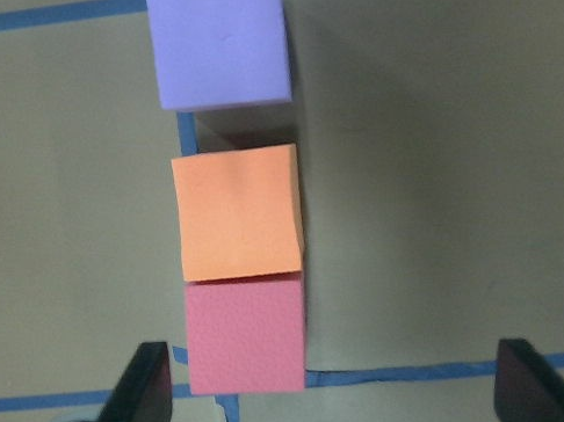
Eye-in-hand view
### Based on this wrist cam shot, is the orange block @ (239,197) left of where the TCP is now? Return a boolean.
True

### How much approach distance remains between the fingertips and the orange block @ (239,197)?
11.4 centimeters.

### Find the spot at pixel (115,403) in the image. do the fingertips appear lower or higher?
Higher.

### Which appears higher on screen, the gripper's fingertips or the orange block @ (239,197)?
The orange block @ (239,197).

